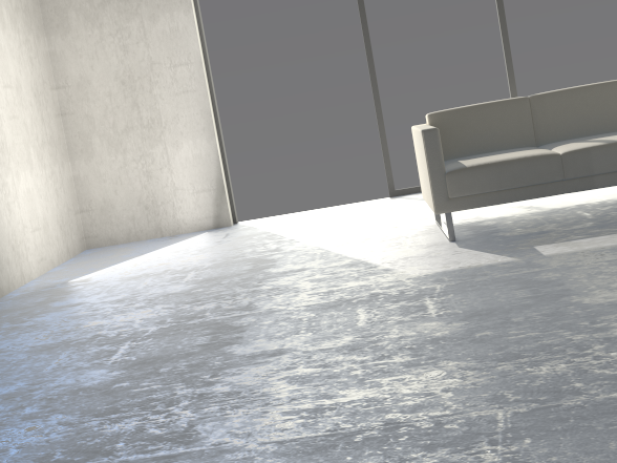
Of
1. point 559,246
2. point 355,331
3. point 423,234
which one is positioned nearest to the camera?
point 355,331

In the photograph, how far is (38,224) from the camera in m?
6.37

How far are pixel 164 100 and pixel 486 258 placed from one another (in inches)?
145

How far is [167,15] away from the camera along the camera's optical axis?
7.09 metres

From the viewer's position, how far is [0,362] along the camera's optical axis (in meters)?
3.75

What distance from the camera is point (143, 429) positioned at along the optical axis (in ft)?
8.51

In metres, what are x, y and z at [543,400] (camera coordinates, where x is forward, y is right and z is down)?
(2.34, 0.57, 0.41)

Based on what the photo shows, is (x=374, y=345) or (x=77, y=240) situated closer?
(x=374, y=345)

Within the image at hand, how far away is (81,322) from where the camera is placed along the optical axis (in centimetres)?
432

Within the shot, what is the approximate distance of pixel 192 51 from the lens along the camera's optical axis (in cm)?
713

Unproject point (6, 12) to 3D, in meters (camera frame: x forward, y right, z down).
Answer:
(6.37, -2.13, -1.55)

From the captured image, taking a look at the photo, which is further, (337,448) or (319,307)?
(319,307)

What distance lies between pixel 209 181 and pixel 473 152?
2548mm

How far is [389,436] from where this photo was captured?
226 centimetres

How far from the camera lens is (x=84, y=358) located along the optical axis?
3.58 metres

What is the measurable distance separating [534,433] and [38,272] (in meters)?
4.71

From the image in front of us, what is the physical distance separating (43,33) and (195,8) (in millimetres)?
1213

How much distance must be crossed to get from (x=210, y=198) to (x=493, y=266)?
11.8 ft

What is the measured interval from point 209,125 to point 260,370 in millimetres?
4411

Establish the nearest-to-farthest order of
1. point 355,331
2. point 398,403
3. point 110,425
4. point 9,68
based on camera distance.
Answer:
point 398,403 → point 110,425 → point 355,331 → point 9,68

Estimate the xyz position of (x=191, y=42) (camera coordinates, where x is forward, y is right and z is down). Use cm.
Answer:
(712, -90, -146)

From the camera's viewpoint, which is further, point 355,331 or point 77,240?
point 77,240

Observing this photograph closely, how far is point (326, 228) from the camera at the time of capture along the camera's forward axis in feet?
20.4
